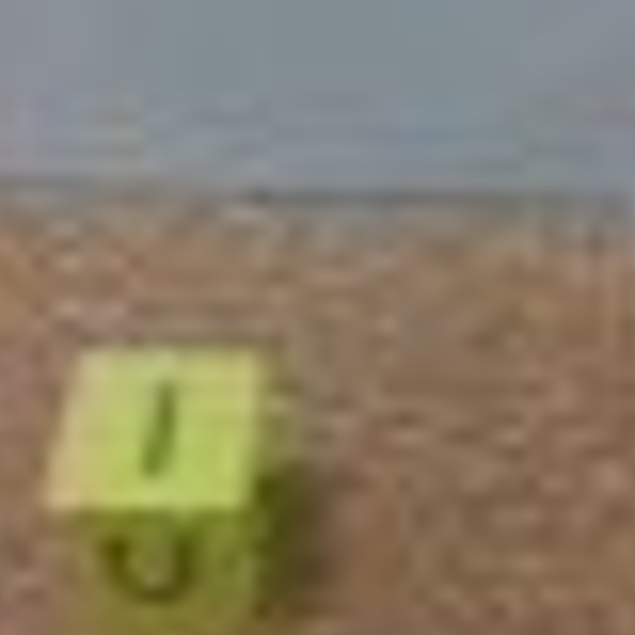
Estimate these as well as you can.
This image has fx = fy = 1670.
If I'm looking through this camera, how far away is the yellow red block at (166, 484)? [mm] 288
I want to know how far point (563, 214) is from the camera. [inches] 14.8
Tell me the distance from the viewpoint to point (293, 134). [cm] 37.6
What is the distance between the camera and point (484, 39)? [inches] 14.0
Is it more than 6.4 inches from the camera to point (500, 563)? Yes
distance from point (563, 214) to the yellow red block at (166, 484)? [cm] 13.2
